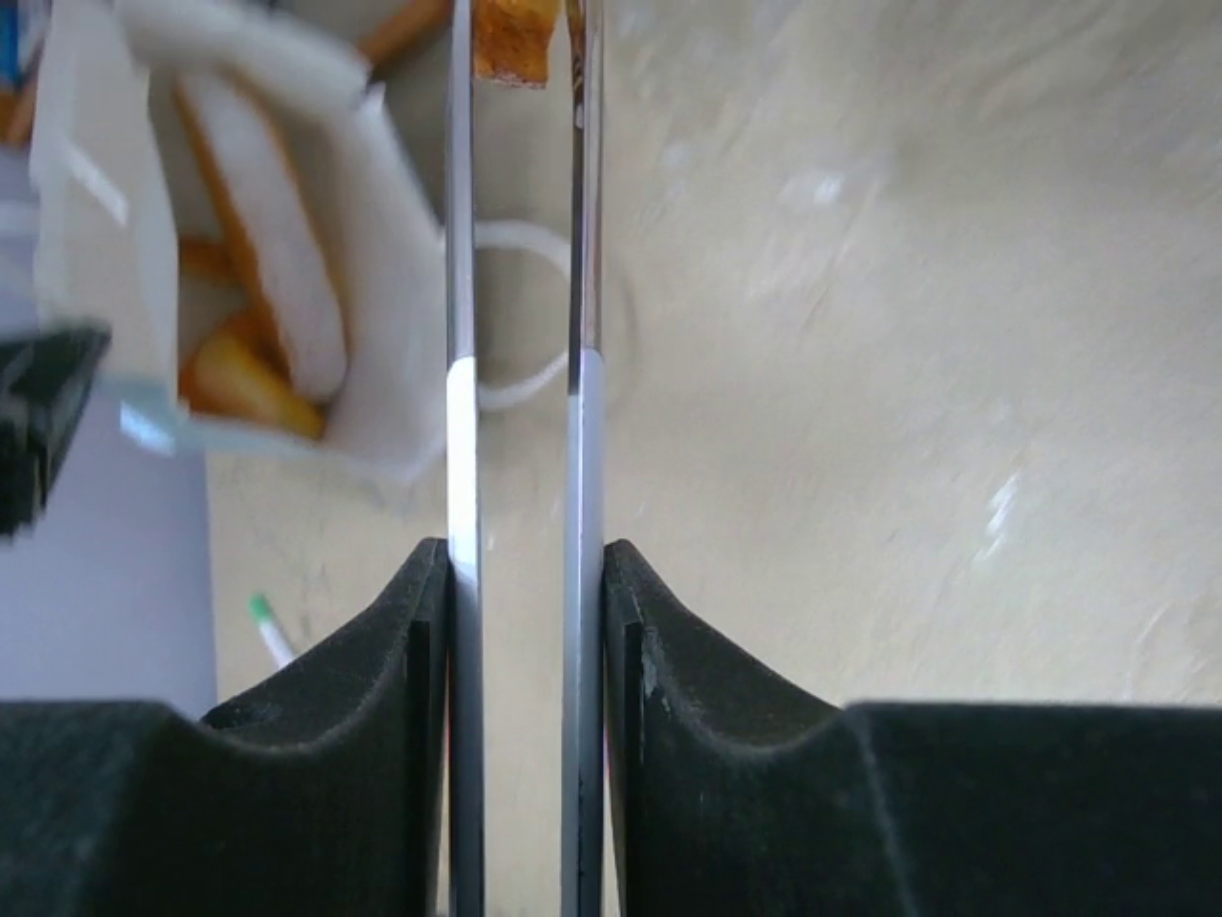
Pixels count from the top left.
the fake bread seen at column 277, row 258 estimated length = 19 centimetres
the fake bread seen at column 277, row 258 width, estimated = 5 centimetres
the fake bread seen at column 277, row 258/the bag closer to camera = the bag
